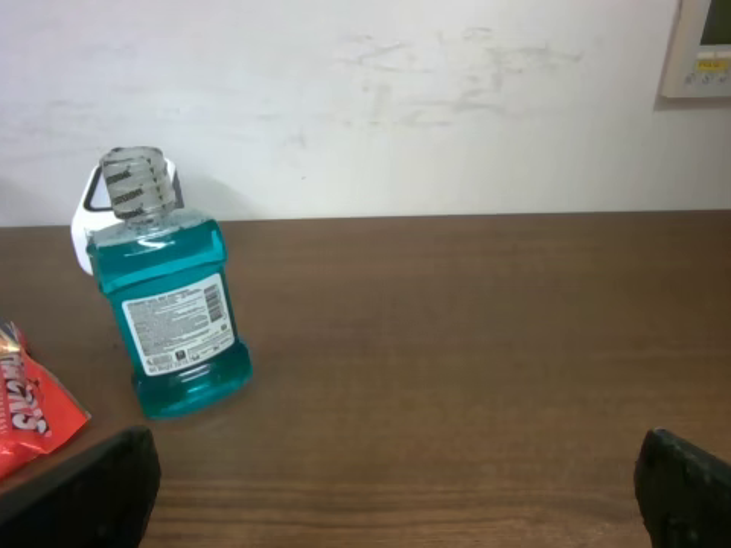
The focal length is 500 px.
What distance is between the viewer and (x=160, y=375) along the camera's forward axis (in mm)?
327

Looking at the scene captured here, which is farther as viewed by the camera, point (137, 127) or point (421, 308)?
point (137, 127)

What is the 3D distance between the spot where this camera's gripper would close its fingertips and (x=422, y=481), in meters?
0.214

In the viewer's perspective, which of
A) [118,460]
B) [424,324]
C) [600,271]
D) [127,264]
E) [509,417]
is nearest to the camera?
[118,460]

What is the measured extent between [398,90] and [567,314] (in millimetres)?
312

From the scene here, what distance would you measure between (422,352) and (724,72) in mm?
481

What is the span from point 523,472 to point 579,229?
1.247ft

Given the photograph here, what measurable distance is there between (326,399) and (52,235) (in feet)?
1.552

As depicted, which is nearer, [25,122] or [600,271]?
[600,271]

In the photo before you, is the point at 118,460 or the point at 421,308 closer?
the point at 118,460

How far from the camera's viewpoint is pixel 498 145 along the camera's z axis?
1.927 feet

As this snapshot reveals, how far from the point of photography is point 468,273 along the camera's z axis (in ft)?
1.643

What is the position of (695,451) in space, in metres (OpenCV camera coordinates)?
(0.054, 0.029, 0.077)

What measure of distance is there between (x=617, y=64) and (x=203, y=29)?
1.499 feet

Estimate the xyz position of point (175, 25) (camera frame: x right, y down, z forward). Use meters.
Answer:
(-0.200, -0.265, 0.534)

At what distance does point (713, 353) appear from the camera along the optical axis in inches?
14.67

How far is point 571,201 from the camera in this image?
0.620 m

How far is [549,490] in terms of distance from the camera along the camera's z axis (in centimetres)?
27.7

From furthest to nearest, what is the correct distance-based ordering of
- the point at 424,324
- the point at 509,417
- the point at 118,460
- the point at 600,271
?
the point at 600,271 → the point at 424,324 → the point at 509,417 → the point at 118,460

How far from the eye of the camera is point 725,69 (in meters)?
0.526

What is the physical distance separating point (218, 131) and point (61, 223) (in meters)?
0.250

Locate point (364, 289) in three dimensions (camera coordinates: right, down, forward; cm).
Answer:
(0.0, 1.5, 48.0)

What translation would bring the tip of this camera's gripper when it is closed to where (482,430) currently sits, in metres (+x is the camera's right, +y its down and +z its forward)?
(0.071, 0.068, 0.224)

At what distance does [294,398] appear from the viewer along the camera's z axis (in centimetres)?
35.5

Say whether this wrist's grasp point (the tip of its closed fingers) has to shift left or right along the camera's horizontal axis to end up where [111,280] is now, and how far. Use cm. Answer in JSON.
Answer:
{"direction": "left", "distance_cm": 15.0}

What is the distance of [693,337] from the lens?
39.1 centimetres

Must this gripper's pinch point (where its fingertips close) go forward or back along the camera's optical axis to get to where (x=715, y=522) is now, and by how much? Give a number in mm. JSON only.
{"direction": "back", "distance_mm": 25}
